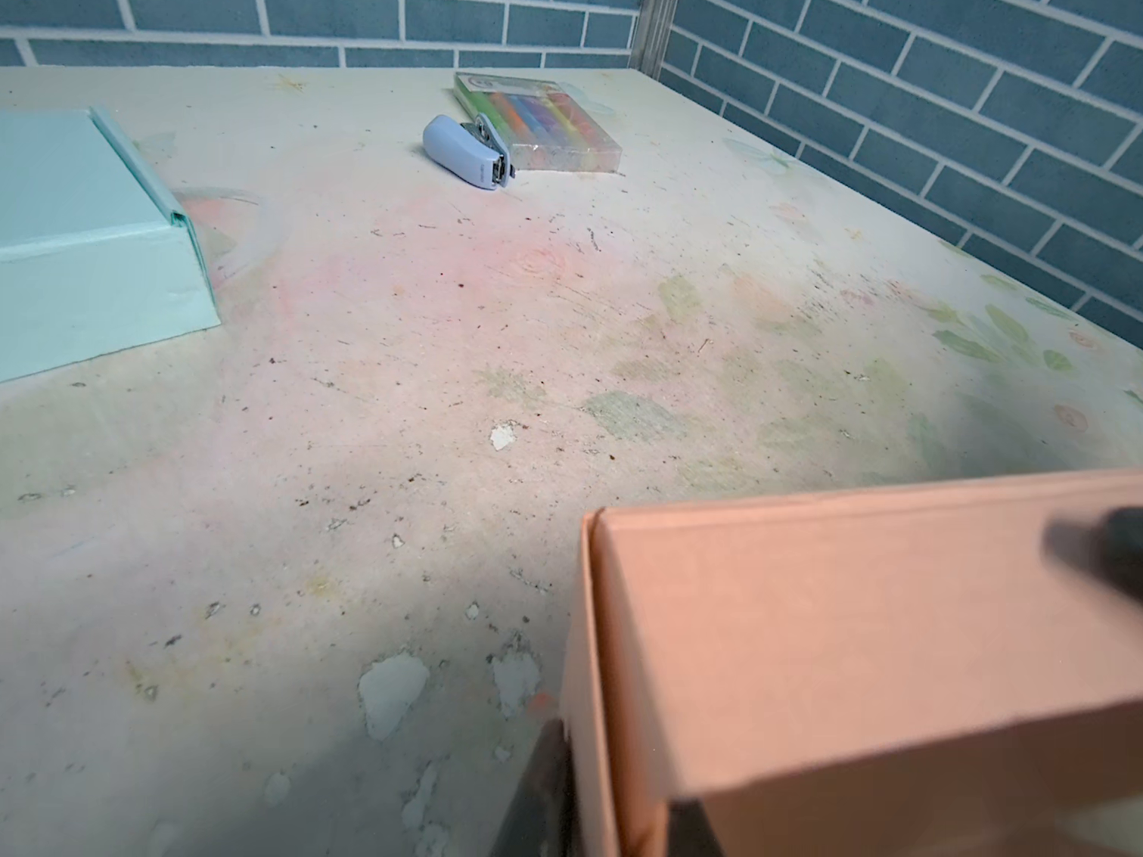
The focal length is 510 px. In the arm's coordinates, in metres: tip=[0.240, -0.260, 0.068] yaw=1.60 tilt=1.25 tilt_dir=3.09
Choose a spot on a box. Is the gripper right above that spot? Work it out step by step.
Box: pixel (46, 249)
Going straight down, the gripper lands at: (594, 740)
Error right in the picture ≈ -0.186 m
Error up in the picture ≈ 0.138 m
Picture right, in the arm's axes = (cos(yaw), sin(yaw)) = (cos(1.60), sin(1.60)) = (-0.029, 1.000)
Picture up, in the arm's axes = (-sin(yaw), cos(yaw)) = (-1.000, -0.029)
Move = error right × picture right + error up × picture up = -0.186 × (-0.029, 1.000) + 0.138 × (-1.000, -0.029) = (-0.133, -0.190) m
Target = tip + move = (0.240, -0.260) + (-0.133, -0.190) = (0.107, -0.450) m
Distance to move = √((-0.133)² + (-0.190)²) = 0.232 m
Lined up (within 0.02 m)? 0.232 ≥ 0.02, so no
